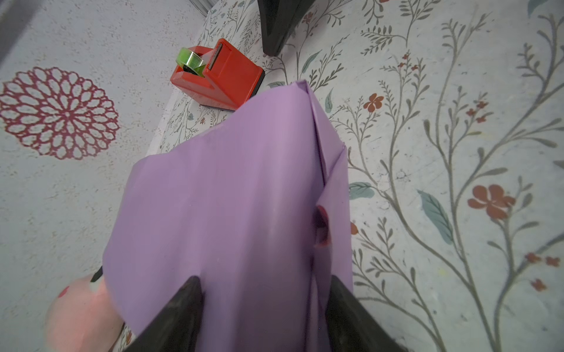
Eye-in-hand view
Prompt: sideways move needed to align with the red tape dispenser in millimeters?
Response: 48 to the left

Prompt: Robot, how far forward along the gripper's axis is the red tape dispenser from your fingertips in millimeters? Digits only.
Response: 195

Prompt: how much up/down does the arm need to go, in the gripper's frame, to face the red tape dispenser straight on
(in millimeters)
Response: 72 up

